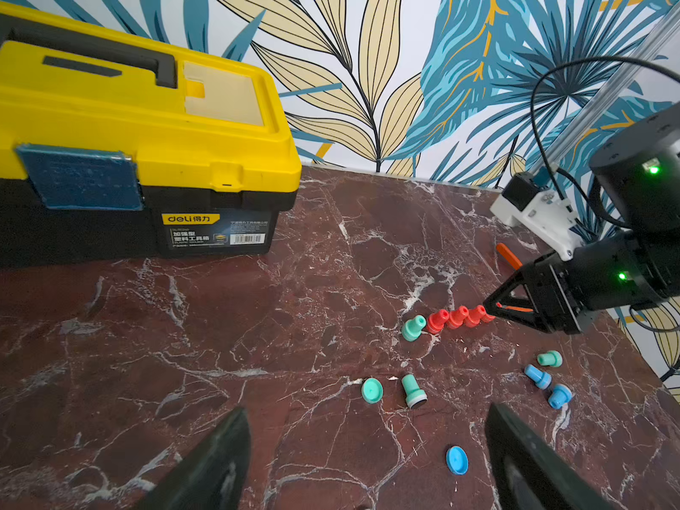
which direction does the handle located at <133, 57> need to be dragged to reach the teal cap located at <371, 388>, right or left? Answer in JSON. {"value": "right"}
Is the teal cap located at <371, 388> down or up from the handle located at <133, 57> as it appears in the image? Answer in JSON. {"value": "down"}
